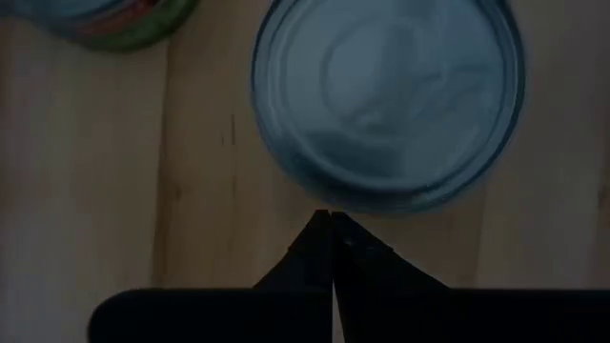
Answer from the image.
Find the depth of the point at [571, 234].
125 mm

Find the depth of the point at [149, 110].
128 mm

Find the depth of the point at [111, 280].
132 mm

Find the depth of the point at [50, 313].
133 mm

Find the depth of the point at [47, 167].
131 mm

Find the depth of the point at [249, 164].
128 mm

